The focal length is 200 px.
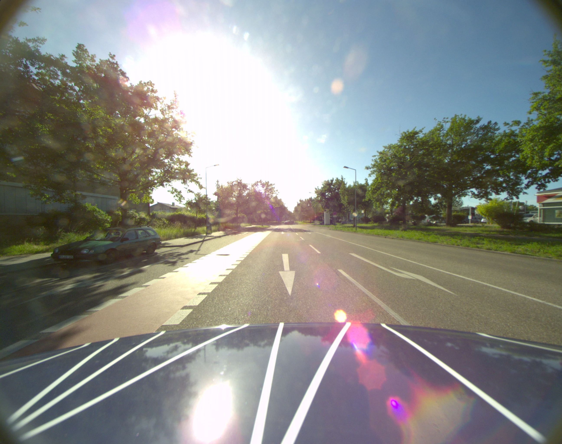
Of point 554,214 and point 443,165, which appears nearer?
point 443,165

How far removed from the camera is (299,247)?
38.9ft

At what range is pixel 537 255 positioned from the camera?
8.32 metres

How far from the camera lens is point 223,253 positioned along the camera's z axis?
34.4 ft

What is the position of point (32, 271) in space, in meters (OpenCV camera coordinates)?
(-8.60, 1.64, 6.79)

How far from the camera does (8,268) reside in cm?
713

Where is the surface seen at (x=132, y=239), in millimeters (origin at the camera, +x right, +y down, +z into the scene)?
(-7567, 755, 9976)

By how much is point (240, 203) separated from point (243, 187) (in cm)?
399

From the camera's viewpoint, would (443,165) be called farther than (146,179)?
Yes

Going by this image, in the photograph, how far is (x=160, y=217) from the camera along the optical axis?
29570 millimetres

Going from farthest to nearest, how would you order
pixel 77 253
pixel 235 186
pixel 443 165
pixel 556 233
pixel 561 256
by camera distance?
1. pixel 235 186
2. pixel 443 165
3. pixel 556 233
4. pixel 561 256
5. pixel 77 253

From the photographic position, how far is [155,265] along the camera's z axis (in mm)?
8070

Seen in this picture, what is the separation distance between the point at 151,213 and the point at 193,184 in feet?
50.9

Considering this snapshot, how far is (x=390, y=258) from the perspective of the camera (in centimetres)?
839

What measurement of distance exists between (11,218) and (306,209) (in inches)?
2711

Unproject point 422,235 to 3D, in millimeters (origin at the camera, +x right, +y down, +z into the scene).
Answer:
(11550, 933, 16219)

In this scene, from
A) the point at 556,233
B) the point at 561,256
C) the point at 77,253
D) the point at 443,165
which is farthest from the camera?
the point at 443,165

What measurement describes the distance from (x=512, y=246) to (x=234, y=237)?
19800 mm

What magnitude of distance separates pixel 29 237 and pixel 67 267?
10.1 m

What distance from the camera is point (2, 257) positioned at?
8667mm

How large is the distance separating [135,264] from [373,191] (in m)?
20.2

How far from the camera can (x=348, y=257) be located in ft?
28.2

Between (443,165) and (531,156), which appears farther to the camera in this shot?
(443,165)
